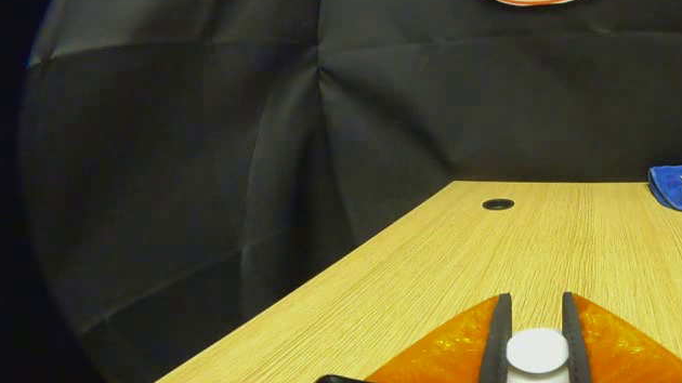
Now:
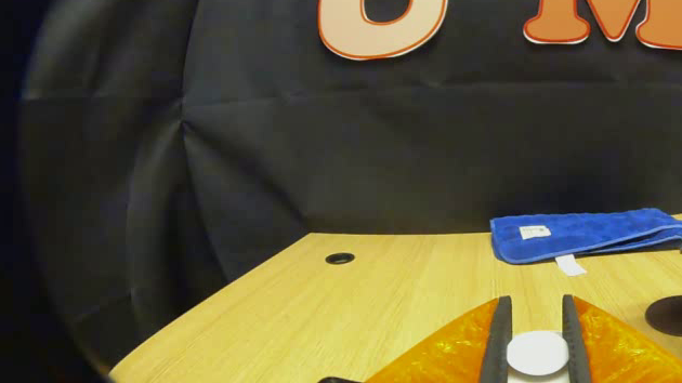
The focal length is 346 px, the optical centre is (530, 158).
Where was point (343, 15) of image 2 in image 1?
out of view
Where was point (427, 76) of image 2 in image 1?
[595, 22]
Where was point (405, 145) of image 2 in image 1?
[571, 92]
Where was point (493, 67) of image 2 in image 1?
[662, 19]
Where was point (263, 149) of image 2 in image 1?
[411, 95]
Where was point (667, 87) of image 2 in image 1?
out of view
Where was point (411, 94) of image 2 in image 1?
[580, 41]
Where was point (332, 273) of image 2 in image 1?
[496, 218]
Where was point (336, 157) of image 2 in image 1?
[494, 103]
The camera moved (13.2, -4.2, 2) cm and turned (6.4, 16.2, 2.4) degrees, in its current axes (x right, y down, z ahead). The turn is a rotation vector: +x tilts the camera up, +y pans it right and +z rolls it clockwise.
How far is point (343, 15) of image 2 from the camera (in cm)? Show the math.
In image 1: out of view, so can't triangulate
Estimated depth ≈ 55.7 cm
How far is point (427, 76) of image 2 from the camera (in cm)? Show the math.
In image 1: (595, 22)
Lens distortion: too large to triangulate
Estimated depth ≈ 61.4 cm
